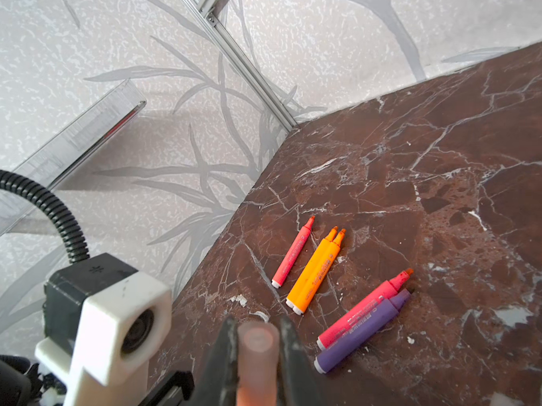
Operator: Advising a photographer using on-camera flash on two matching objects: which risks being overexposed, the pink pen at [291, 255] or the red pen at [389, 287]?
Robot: the red pen
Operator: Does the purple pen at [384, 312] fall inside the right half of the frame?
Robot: yes
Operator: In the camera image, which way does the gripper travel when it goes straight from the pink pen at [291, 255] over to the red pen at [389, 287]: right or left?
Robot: right
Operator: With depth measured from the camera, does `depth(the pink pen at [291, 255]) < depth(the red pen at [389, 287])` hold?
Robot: no
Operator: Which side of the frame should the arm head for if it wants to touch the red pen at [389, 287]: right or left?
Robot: right
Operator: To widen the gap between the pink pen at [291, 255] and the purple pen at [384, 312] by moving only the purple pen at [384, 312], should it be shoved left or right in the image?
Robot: right
